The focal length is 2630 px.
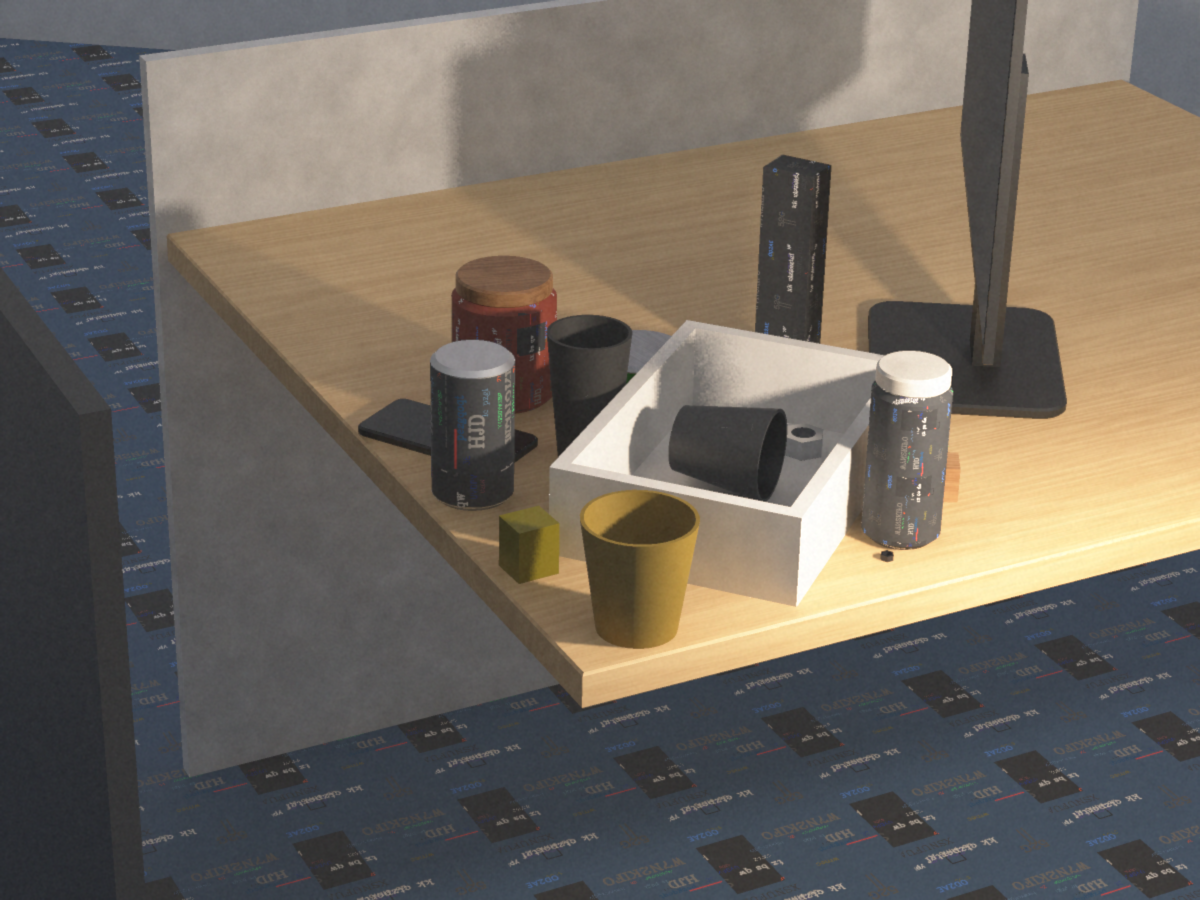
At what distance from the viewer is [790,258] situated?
2.243 meters

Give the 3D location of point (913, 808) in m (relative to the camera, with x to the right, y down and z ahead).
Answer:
(0.338, 0.387, 2.833)

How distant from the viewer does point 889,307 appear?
242.7 cm

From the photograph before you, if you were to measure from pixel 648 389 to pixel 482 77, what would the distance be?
25.65 inches

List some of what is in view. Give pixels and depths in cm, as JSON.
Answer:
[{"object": "monitor", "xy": [987, 176], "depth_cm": 211.7}]

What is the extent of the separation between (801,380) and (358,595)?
82.1cm

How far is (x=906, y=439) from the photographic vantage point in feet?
6.507

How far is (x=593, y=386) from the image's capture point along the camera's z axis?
2.103 m

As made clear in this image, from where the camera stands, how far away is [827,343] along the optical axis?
7.796 feet

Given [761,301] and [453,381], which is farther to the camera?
[761,301]

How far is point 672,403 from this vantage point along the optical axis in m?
2.196

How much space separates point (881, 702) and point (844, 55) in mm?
741

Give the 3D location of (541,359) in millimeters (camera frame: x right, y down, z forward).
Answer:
(-49, -76, 2218)

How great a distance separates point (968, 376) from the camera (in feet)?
7.530

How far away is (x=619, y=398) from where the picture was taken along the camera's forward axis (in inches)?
82.33

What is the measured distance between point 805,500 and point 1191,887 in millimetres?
991

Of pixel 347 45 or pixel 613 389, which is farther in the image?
pixel 347 45

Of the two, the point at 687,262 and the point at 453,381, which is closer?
the point at 453,381
